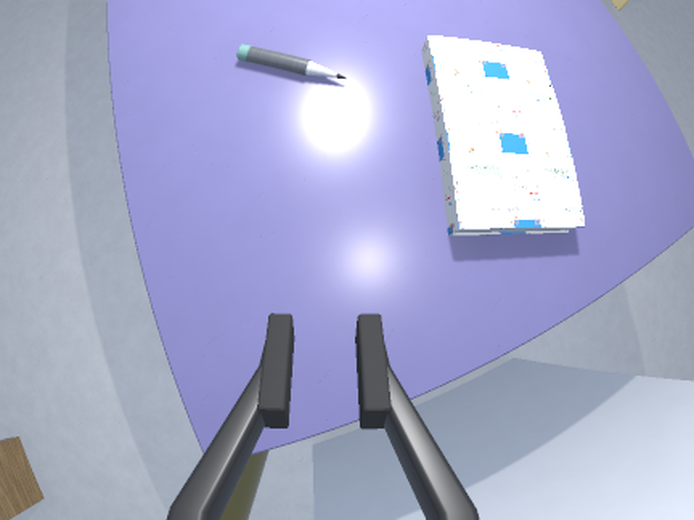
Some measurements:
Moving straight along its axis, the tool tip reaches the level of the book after twenty-three centimetres.
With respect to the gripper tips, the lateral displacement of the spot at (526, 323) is nineteen centimetres right.
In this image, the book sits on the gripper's right.
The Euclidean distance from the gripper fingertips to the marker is thirty centimetres.
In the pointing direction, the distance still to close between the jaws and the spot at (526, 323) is eleven centimetres.
